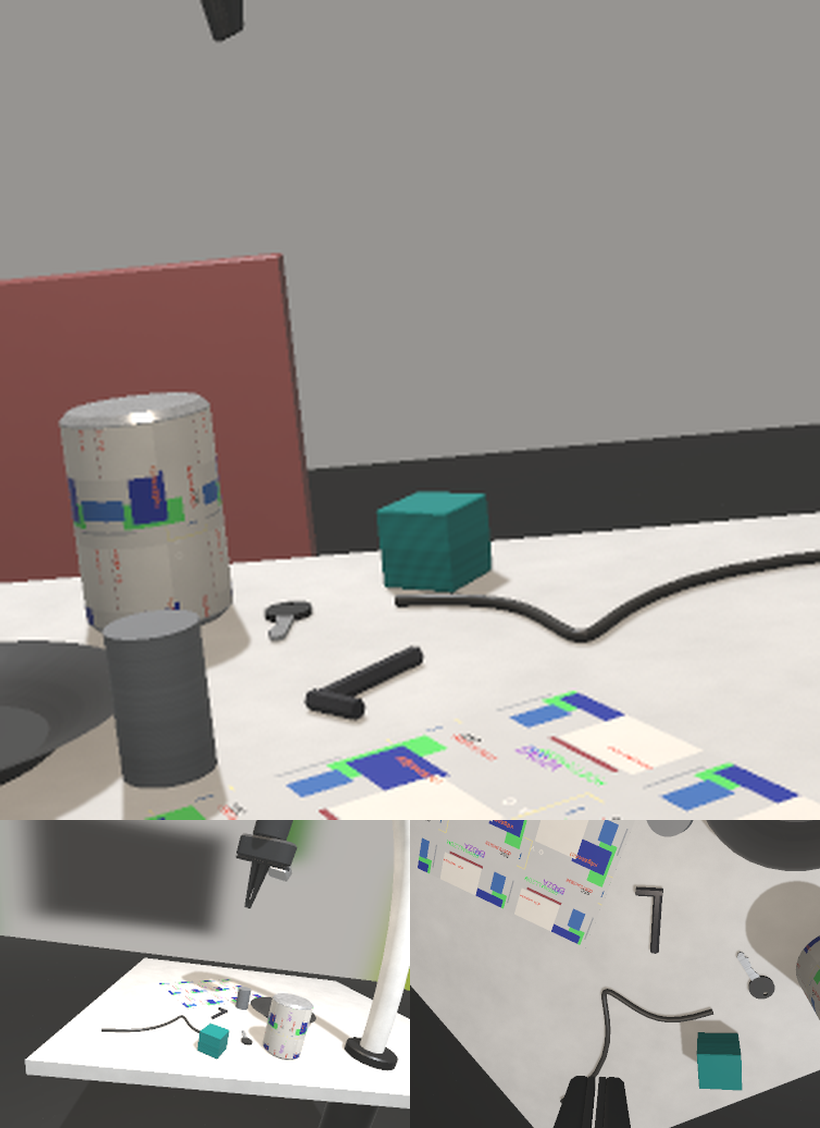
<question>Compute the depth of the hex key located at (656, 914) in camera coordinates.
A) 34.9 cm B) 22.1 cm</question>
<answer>A</answer>
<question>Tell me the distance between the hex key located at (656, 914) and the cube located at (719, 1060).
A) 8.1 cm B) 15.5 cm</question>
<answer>B</answer>
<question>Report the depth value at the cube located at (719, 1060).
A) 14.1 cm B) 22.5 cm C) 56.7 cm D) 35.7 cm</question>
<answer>D</answer>
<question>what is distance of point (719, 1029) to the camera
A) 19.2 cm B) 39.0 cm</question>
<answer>B</answer>
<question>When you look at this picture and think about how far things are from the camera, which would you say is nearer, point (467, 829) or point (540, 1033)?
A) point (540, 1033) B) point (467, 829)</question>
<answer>B</answer>
